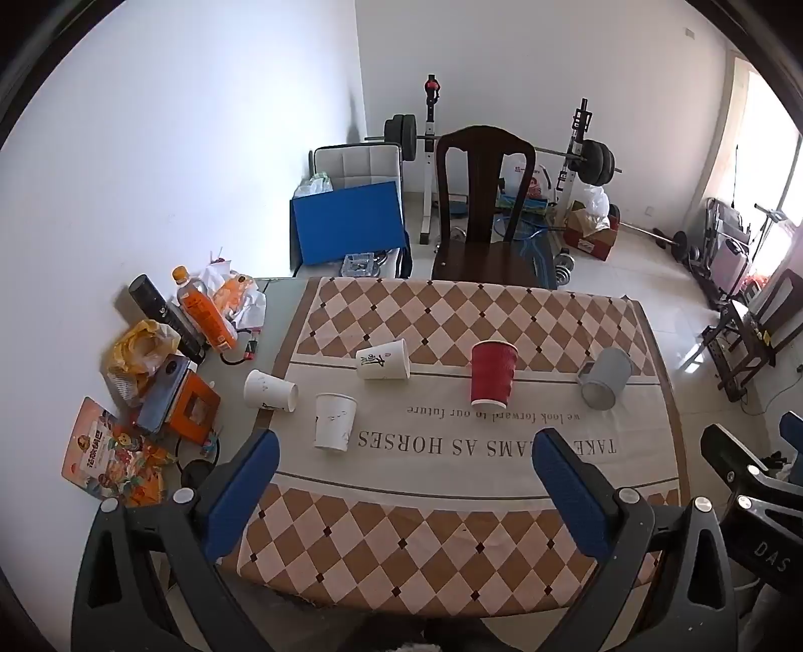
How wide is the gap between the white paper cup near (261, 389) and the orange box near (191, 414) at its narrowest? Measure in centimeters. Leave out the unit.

8

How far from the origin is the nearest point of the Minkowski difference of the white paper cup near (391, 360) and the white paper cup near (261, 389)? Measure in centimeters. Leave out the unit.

12

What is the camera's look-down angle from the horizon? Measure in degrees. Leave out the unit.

51

